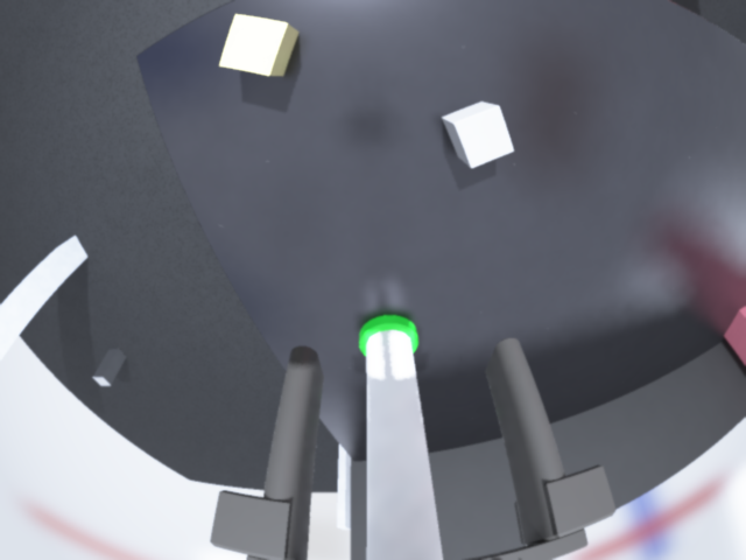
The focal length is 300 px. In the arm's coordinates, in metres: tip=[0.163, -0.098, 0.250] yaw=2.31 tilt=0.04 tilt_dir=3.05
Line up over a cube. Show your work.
Cube: at (478, 133)
Where the gripper would land: (378, 167)
Error right in the image: about 0.093 m
Error up in the image: about 0.048 m
Image right, in the arm's axes = (cos(yaw), sin(yaw)) = (cos(2.31), sin(2.31)) = (-0.674, 0.739)
Image up, in the arm's axes = (-sin(yaw), cos(yaw)) = (-0.739, -0.674)
Move = error right * image right + error up * image up = 0.093 * (-0.674, 0.739) + 0.048 * (-0.739, -0.674) = (-0.098, 0.036) m
Goal = tip + move = (0.163, -0.098) + (-0.098, 0.036) = (0.065, -0.062) m
Length of the move = sqrt((-0.098)^2 + 0.036^2) = 0.104 m
Lined up before the move (within 0.02 m)? 0.104 >= 0.02, so no
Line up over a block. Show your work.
Block: at (259, 46)
Where the gripper would land: (378, 167)
Error right in the image: about -0.098 m
Error up in the image: about 0.138 m
Image right, in the arm's axes = (cos(yaw), sin(yaw)) = (cos(2.31), sin(2.31)) = (-0.674, 0.739)
Image up, in the arm's axes = (-sin(yaw), cos(yaw)) = (-0.739, -0.674)
Move = error right * image right + error up * image up = -0.098 * (-0.674, 0.739) + 0.138 * (-0.739, -0.674) = (-0.036, -0.165) m
Goal = tip + move = (0.163, -0.098) + (-0.036, -0.165) = (0.127, -0.263) m
Length of the move = sqrt((-0.036)^2 + (-0.165)^2) = 0.169 m
Lined up before the move (within 0.02 m)? 0.169 >= 0.02, so no
